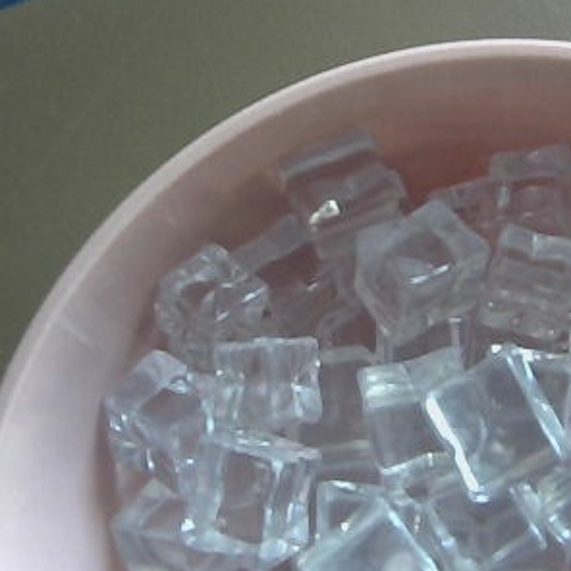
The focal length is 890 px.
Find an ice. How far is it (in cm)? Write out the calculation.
Location: (419, 261)
Endpoints: (360, 295), (483, 239)
Size in the image = sqrt((483 - 360)^2 + (295 - 239)^2) = 135 px
Physical size: about 3.1 cm
Distance from the camera = focal length * physical size / size in the image = 890 * 3.1 / 135 = 20.4 cm
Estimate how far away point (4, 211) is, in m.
0.26
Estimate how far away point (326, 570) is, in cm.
19.1
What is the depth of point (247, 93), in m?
0.26
